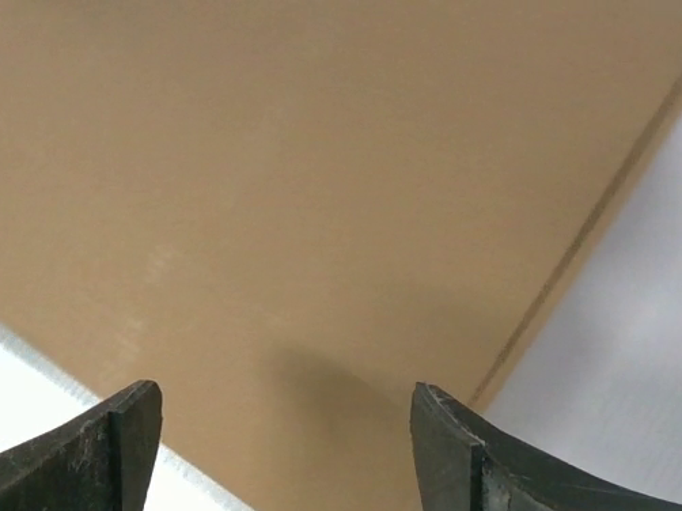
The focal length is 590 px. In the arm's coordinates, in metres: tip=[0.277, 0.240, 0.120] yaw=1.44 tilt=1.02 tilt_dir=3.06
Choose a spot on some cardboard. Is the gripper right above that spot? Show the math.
Cardboard: pixel (269, 200)
Spot straight below the gripper: (302, 401)
Offset right in the picture ≈ -0.012 m
Offset up in the picture ≈ 0.071 m
Picture right, in the arm's axes = (cos(yaw), sin(yaw)) = (cos(1.44), sin(1.44)) = (0.130, 0.991)
Picture up, in the arm's axes = (-sin(yaw), cos(yaw)) = (-0.991, 0.130)
Move = offset right * picture right + offset up * picture up = -0.012 * (0.130, 0.991) + 0.071 * (-0.991, 0.130) = (-0.072, -0.003) m
Goal = tip + move = (0.277, 0.240) + (-0.072, -0.003) = (0.205, 0.237) m
Length of the move = sqrt((-0.072)^2 + (-0.003)^2) = 0.072 m
Lined up (within 0.02 m)? 0.072 >= 0.02, so no
